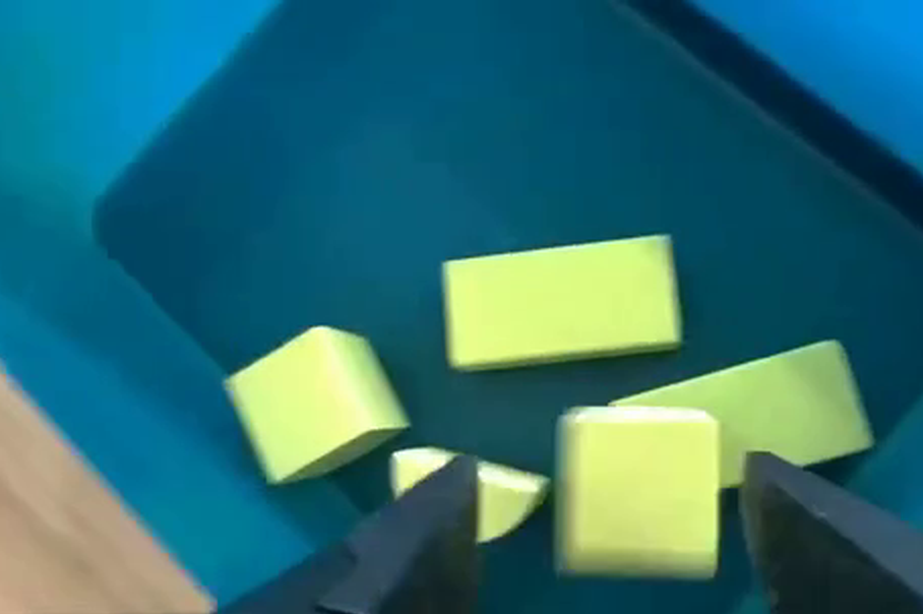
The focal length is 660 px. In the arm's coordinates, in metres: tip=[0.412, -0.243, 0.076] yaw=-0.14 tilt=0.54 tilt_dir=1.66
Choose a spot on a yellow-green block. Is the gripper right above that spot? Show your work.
Yellow-green block: pixel (637, 490)
Where the gripper would land: (625, 479)
Error right in the image: about 0.002 m
Error up in the image: about -0.003 m
Image right, in the arm's axes = (cos(yaw), sin(yaw)) = (cos(-0.14), sin(-0.14)) = (0.990, -0.140)
Image up, in the arm's axes = (-sin(yaw), cos(yaw)) = (0.140, 0.990)
Move = error right * image right + error up * image up = 0.002 * (0.990, -0.140) + (-0.003) * (0.140, 0.990) = (0.002, -0.003) m
Goal = tip + move = (0.412, -0.243) + (0.002, -0.003) = (0.414, -0.246) m
Distance to move = sqrt(0.002^2 + (-0.003)^2) = 0.004 m
Lined up (within 0.02 m)? 0.004 < 0.02, so yes
